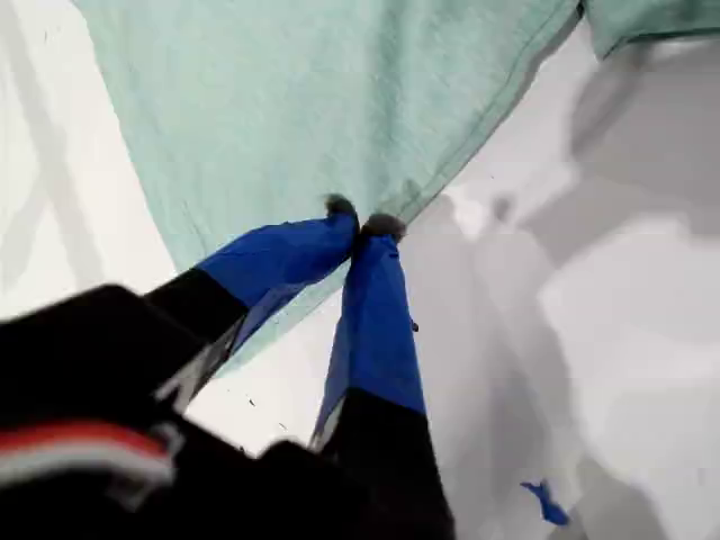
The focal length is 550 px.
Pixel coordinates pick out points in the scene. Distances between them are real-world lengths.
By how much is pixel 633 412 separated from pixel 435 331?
0.059 meters

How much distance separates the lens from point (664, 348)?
0.471 ft

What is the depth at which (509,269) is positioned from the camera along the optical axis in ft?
0.531

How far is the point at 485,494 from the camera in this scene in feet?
0.575

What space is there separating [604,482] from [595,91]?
10.7 cm

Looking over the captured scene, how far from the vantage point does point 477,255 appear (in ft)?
0.546

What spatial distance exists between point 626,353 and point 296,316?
11.2 cm

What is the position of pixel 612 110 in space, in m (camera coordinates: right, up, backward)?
(0.066, 0.041, -0.144)

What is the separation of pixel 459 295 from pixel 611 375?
47mm

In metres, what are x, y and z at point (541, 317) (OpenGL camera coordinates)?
(0.053, -0.014, -0.158)

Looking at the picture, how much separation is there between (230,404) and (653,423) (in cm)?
15.7

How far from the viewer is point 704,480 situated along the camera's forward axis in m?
0.142

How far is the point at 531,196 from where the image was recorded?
6.19 inches

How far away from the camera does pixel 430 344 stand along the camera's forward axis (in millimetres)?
178

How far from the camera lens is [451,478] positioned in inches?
7.11

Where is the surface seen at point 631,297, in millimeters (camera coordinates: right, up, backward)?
(72, -7, -146)

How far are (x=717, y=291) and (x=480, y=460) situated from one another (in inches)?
3.26

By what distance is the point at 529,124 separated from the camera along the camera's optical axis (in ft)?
0.511
